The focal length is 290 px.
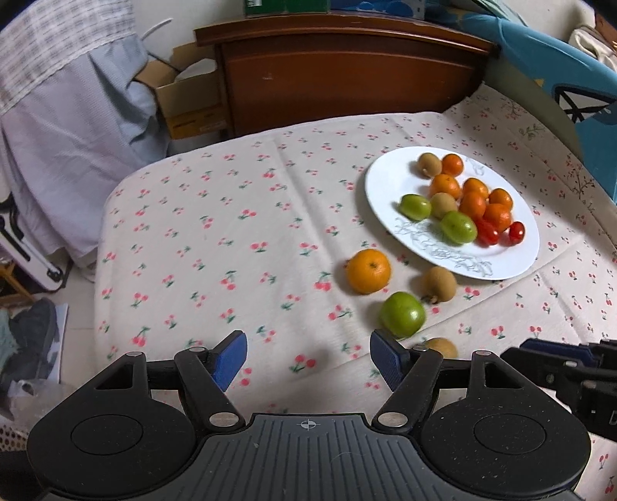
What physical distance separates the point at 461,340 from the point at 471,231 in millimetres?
100

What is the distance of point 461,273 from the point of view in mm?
213

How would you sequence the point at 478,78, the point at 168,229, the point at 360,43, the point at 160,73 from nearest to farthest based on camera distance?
the point at 168,229 → the point at 360,43 → the point at 478,78 → the point at 160,73

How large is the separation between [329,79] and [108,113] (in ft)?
1.28

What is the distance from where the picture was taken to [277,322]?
0.684 ft

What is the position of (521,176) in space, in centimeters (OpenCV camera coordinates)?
(31.4, -13.3, 32.8)

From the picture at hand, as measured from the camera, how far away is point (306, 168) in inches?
12.39

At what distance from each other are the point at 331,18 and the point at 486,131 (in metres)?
0.30

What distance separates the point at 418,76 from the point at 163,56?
0.66 m

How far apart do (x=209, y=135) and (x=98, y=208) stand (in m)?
0.28

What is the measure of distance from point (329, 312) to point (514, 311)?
16.5 centimetres

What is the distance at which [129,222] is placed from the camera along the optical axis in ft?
0.89

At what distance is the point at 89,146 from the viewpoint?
1.259 ft

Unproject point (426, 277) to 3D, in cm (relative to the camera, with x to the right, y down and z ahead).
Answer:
(9.1, 0.9, 21.3)

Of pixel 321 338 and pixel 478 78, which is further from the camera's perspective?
pixel 478 78

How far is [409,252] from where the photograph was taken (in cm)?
24.6

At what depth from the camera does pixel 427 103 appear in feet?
1.37

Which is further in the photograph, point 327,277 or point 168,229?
point 168,229

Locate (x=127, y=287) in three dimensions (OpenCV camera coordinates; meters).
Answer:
(-0.165, 0.019, 0.223)

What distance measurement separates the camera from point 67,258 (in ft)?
2.18

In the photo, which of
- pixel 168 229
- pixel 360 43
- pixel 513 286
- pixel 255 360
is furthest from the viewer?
pixel 360 43

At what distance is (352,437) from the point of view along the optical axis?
54 millimetres

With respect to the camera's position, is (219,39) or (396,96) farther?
(396,96)
